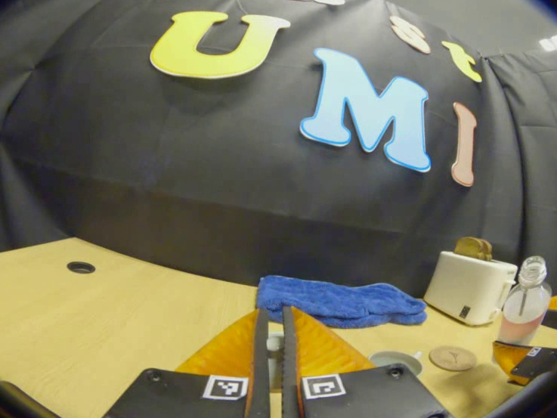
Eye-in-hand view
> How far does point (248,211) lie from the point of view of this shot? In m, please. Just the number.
0.500
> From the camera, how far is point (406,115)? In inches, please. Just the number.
21.5
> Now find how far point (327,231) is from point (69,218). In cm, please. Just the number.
64.4
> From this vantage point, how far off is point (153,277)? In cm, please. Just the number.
40.6
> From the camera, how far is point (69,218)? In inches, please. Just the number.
17.3
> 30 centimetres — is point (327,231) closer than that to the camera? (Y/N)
N
